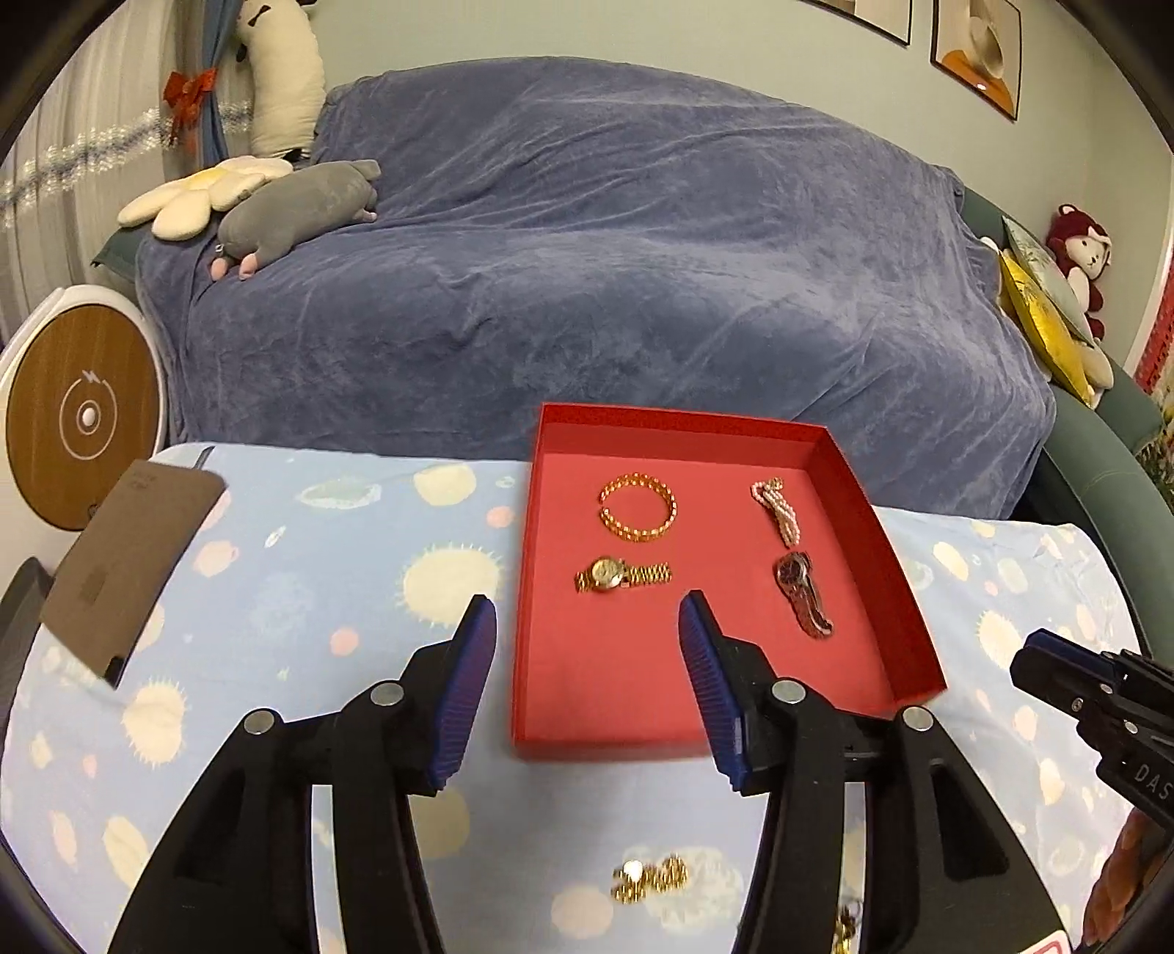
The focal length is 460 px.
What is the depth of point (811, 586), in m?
0.277
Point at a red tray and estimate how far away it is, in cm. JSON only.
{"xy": [601, 680], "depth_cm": 23.8}
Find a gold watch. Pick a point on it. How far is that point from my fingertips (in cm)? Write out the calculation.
Where the fingertips would meet: at (589, 612), depth ≈ 13.1 cm
Gold watch: at (605, 574), depth ≈ 27.3 cm
Forward = object depth - fingertip depth = 27.3 - 13.1 = 14.2 cm
Right of the fingertips ≈ 1.0 cm
Down from the fingertips ≈ 1.4 cm
Straight-line distance = √(forward² + right² + down²) = √(14.2² + 1.0² + 1.4²) = 14.3 cm
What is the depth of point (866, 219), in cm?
88.9
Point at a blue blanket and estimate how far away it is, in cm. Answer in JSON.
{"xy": [585, 230], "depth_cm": 85.3}
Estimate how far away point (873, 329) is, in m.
0.707
